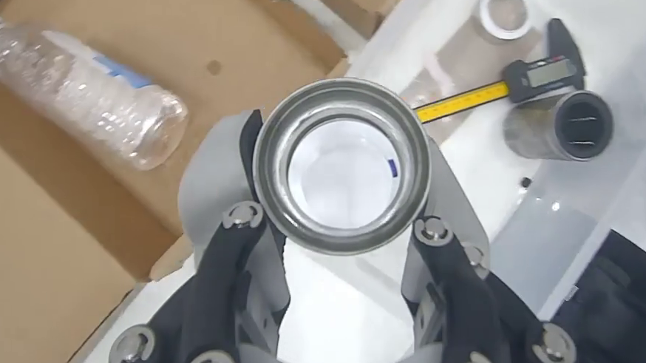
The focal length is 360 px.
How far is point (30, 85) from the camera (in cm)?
25.2
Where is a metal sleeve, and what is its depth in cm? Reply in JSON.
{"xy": [342, 99], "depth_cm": 10.3}
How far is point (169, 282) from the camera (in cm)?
30.8
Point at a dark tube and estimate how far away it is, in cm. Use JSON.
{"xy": [579, 129], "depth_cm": 26.4}
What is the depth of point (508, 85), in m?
0.307
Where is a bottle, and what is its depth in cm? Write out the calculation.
Position in the image: (80, 90)
Opposite edges: (54, 122), (95, 50)
Apparent size = sqrt((95 - 54)^2 + (122 - 50)^2) = 83 px
Actual size ≈ 6.3 cm
Depth = focal length * actual size / apparent size = 360 * 6.3 / 83 = 27.3 cm
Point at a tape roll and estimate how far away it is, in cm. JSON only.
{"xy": [505, 12], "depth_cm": 31.7}
